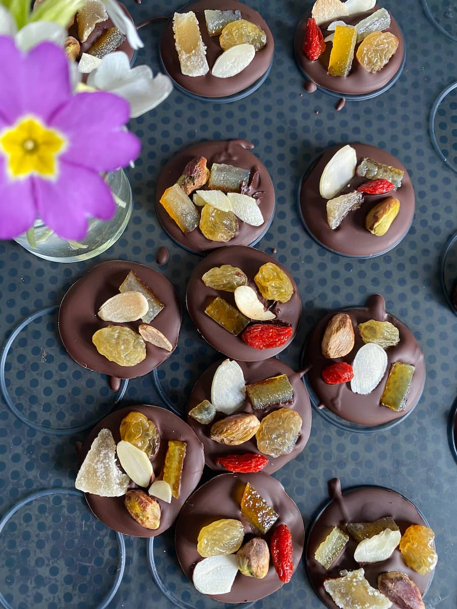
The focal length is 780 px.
Can you tell how far the candied fruit piece at (189,44) is from the camera? Roughly is fine. Tell me briefly.
=> That's 13 in.
How far off is the candied ginger piece at (101,469) from whoever took this picture? Roughly is fine. Tell me briefly.
=> The camera is 12 in from the candied ginger piece at (101,469).
At what distance from the camera does the green candied fruit at (397,386) appear? Roughly is fine. Tell me briefly.
=> It's 13 in away.
How far is the dark chocolate disk at (167,433) from me, looking through this camera? Roughly is fine. Tell me briefly.
=> About 12 in from the camera.
